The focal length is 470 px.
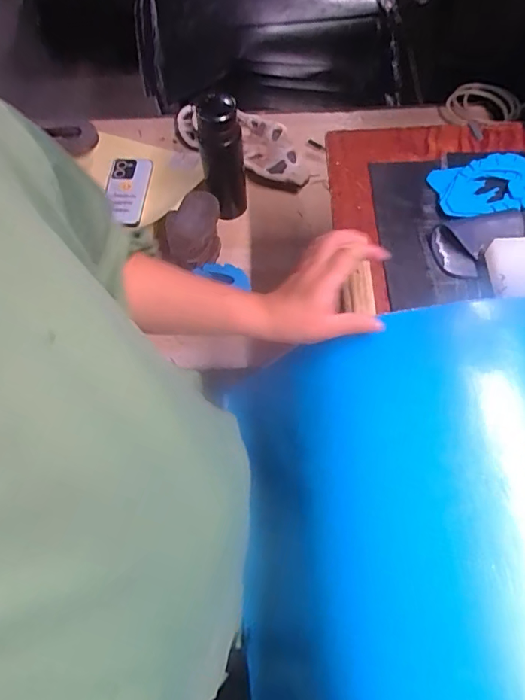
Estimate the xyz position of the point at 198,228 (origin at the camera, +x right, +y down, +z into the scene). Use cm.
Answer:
(-11.2, -21.5, 83.4)

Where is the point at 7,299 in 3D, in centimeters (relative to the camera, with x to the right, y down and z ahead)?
(-10.8, -2.1, 20.0)

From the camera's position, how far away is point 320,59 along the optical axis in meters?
1.14

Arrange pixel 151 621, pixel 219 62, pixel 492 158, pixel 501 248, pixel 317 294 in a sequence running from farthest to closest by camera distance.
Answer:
pixel 219 62 > pixel 492 158 > pixel 501 248 > pixel 317 294 > pixel 151 621

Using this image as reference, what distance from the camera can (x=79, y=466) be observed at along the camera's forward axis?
20.6 cm

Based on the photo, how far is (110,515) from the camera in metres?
0.21

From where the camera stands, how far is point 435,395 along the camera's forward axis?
1.440ft

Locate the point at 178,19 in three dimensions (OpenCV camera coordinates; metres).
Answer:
(-0.221, -0.869, 1.244)

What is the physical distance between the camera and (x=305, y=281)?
0.45 m

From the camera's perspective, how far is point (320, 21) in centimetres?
118.2

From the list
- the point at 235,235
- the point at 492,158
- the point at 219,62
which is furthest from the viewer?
the point at 219,62

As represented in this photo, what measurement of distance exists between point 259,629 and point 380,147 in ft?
1.98

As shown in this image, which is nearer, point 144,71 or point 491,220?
point 491,220

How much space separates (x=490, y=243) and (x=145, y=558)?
1.584ft

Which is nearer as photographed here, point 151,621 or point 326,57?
point 151,621

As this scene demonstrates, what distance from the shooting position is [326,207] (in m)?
0.94

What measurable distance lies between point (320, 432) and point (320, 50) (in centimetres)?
106.7

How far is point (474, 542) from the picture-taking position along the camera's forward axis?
15.20 inches

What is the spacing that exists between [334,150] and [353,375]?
34.3 centimetres

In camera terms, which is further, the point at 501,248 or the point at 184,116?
the point at 184,116

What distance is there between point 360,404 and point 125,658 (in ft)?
1.00

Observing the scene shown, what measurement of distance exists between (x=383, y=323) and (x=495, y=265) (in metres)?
0.17

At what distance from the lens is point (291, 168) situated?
902 millimetres
